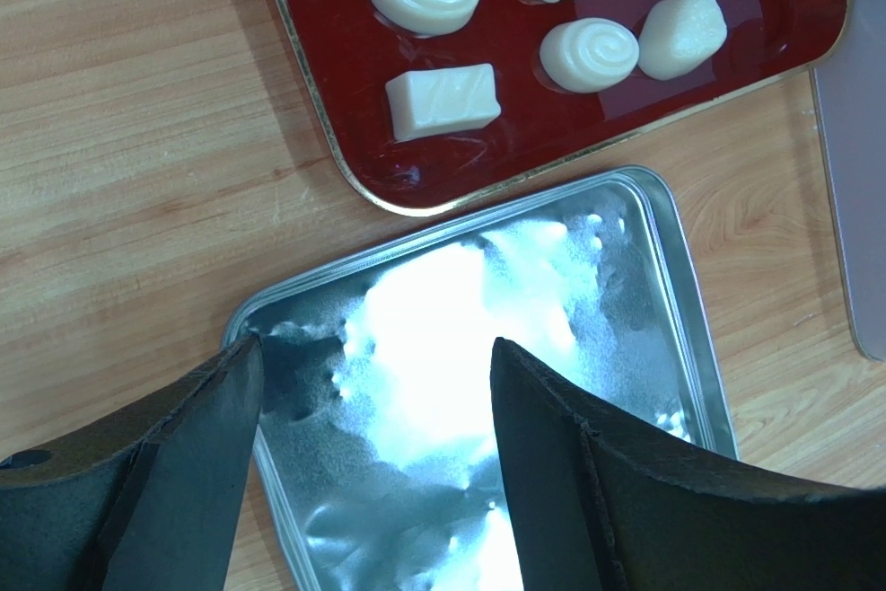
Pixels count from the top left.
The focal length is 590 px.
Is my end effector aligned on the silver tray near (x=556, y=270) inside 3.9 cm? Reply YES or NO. NO.
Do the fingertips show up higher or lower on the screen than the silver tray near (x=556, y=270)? The fingertips are lower in the photo.
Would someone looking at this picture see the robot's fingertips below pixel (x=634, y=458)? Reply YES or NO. NO.
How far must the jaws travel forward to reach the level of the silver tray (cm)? The forward offset of the silver tray from the gripper's fingertips along the gripper's axis is 7.0 cm.
